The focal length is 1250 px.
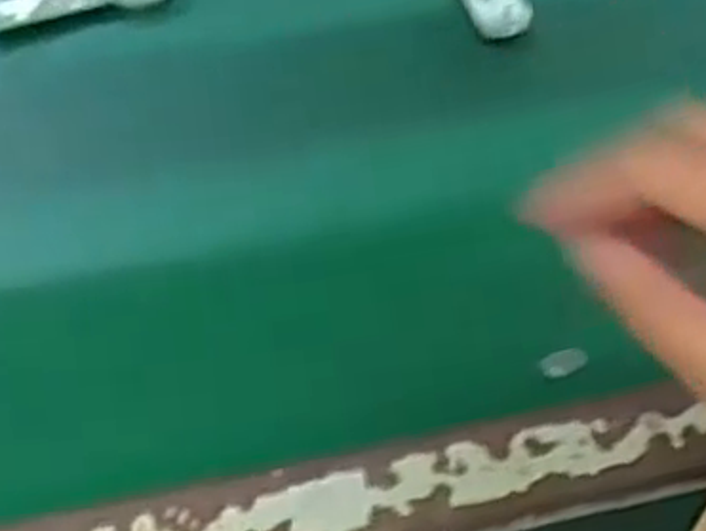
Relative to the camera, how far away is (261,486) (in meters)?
0.412

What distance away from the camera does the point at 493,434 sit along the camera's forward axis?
42.2cm

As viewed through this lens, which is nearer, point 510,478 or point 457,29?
point 510,478

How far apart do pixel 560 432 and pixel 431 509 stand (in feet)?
0.176

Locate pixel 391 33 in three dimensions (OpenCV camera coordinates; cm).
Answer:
(1.8, -11.0, 59.1)

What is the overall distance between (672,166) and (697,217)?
0.047 feet

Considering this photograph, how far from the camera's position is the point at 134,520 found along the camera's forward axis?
1.332 ft

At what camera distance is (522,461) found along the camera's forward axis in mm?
416

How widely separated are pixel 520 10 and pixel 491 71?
0.031 m

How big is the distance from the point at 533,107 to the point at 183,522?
0.267m

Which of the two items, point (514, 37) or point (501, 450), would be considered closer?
point (501, 450)

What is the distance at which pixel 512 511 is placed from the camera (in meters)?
0.405

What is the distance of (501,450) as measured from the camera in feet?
1.375

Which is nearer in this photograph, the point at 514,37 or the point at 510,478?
the point at 510,478

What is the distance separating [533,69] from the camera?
57.5 centimetres

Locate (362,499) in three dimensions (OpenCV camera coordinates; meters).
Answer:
(0.003, 0.076, 0.407)

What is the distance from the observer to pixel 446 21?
23.19 inches

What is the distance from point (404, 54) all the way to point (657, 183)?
311 mm

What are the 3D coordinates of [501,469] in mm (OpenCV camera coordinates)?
(50, 68, 414)

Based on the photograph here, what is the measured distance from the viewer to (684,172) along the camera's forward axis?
11.36 inches

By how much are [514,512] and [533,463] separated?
0.064ft
